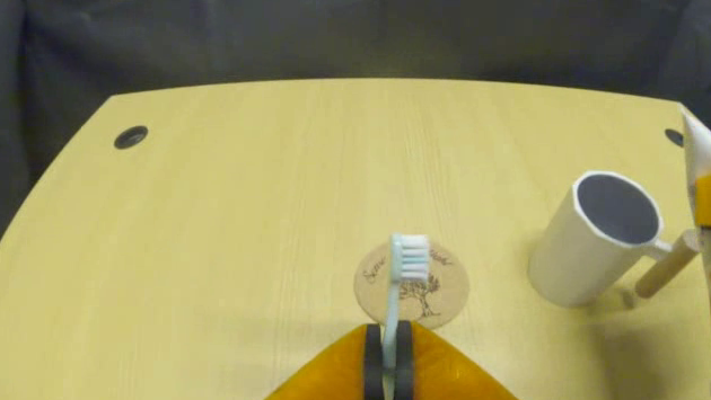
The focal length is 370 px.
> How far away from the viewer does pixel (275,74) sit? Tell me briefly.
69.1 cm.
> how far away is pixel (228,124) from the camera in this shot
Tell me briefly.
50.6 cm, roughly.
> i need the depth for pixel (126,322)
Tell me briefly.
It's roughly 27.6 cm from the lens.
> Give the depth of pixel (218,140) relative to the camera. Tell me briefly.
It's 47.5 cm away.
